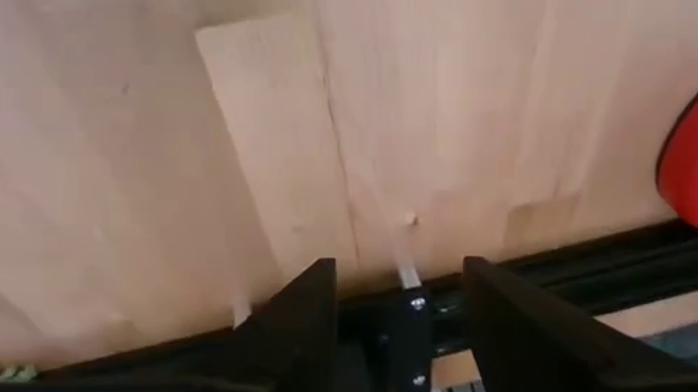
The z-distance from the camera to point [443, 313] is 29.1 cm.
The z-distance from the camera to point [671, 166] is 25.6 cm.
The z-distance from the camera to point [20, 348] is 26.7 cm.
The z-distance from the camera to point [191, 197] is 22.1 cm.
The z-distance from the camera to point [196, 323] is 28.2 cm.
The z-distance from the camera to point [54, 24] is 16.2 cm.
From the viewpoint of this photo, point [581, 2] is 19.2 cm away.
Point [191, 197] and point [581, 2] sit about 19.4 cm from each other.
